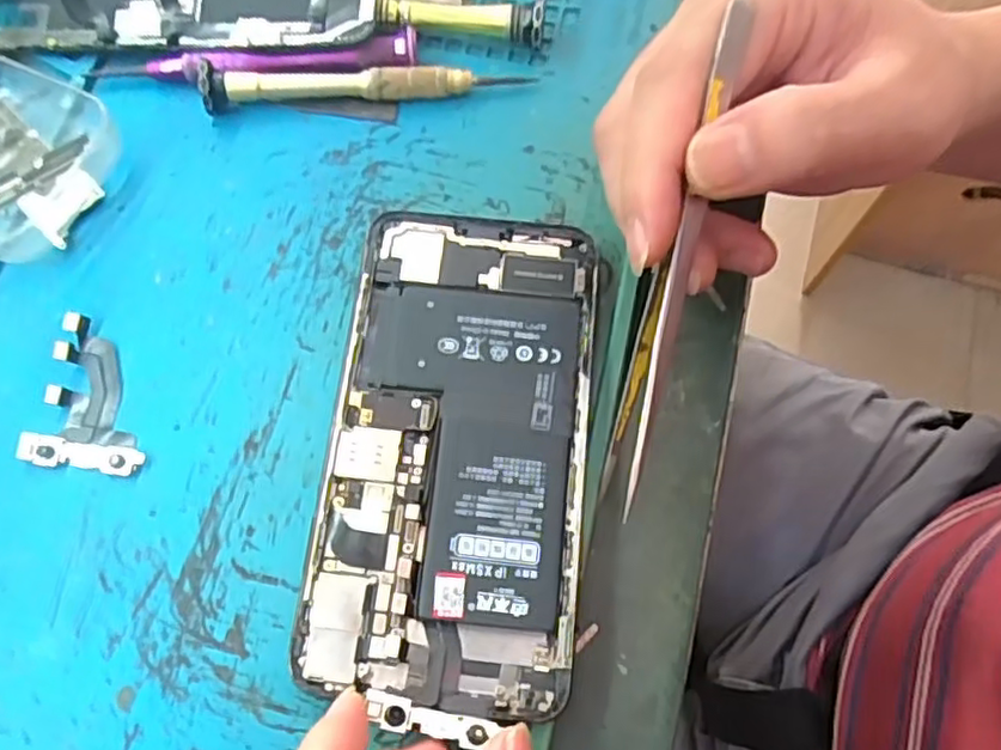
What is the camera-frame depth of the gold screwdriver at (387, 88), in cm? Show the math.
Edges: (196, 73), (533, 82)
True size across the line of sight ≈ 11.9 cm
Size in the image = √((533 - 196)² + (82 - 73)²) = 337 px
Focal length ≈ 750 px
Distance from the camera = focal length · true size / size in the image = 750 · 11.9 / 337 = 26.5 cm
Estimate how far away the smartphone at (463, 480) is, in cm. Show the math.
Edges: (479, 219), (431, 737)
True size across the line of sight ≈ 15.6 cm
Size in the image = √((479 - 431)² + (737 - 219)²) = 520 px
Distance from the camera = focal length · true size / size in the image = 750 · 15.6 / 520 = 22.5 cm
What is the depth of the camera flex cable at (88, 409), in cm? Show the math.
Edges: (82, 313), (82, 470)
True size across the line of sight ≈ 4.8 cm
Size in the image = 470 - 313 = 157 px
Distance from the camera = focal length · true size / size in the image = 750 · 4.8 / 157 = 22.9 cm
